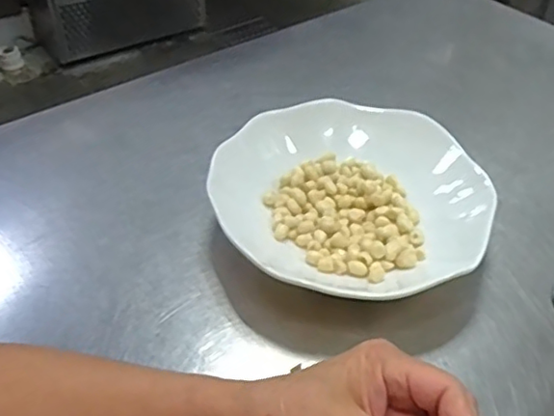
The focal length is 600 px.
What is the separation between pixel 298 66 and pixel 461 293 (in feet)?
1.174

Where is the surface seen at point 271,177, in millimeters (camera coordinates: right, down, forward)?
(-5, -27, 521)

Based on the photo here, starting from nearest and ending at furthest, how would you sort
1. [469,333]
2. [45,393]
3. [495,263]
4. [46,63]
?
[45,393], [469,333], [495,263], [46,63]

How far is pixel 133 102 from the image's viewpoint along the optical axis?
2.162ft

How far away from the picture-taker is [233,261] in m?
0.474

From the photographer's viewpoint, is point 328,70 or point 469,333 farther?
point 328,70

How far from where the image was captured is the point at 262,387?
31.0cm

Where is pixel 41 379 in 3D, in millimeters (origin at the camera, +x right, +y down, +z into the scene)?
(-136, 99, 347)

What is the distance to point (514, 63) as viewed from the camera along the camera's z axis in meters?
0.711

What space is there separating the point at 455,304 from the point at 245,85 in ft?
1.114

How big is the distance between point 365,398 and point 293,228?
0.205 meters

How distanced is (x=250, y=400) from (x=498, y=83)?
20.43 inches

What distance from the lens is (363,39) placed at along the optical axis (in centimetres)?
76.1

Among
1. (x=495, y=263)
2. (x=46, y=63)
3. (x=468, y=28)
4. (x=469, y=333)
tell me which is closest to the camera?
(x=469, y=333)

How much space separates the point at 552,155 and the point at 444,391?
39.4 centimetres

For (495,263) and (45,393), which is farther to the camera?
(495,263)

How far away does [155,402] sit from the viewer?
1.059 feet

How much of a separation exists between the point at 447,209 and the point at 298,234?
0.452 ft

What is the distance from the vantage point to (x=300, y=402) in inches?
11.69

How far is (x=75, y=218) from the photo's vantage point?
2.088 ft

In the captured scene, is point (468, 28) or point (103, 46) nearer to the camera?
point (468, 28)

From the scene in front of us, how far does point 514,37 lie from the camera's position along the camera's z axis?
0.751 meters

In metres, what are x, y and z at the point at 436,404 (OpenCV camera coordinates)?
(0.077, 0.095, 0.287)
